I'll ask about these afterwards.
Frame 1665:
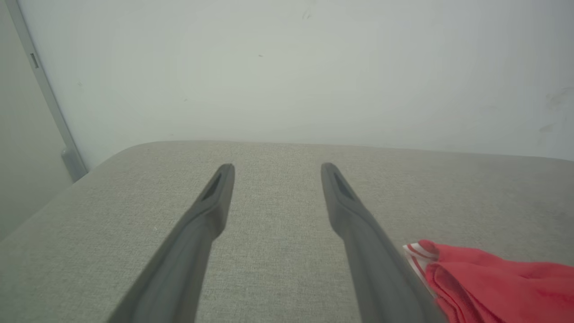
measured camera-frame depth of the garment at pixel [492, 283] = 0.167 metres.
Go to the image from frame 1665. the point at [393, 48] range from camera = 0.531 metres.
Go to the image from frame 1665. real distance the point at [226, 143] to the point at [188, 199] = 0.190 metres.
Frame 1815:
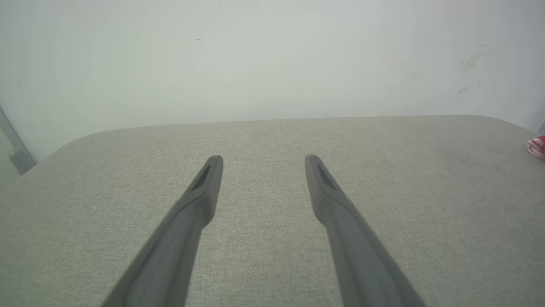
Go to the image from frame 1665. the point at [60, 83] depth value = 0.608 metres.
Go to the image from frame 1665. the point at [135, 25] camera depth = 0.529 metres.
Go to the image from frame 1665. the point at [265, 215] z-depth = 0.279 metres.
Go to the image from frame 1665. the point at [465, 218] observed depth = 0.280 metres.
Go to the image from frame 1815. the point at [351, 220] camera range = 0.068 metres.
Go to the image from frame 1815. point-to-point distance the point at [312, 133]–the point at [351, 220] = 0.347 metres.
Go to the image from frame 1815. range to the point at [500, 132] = 0.429 metres.
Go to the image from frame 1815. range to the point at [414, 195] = 0.265 metres.
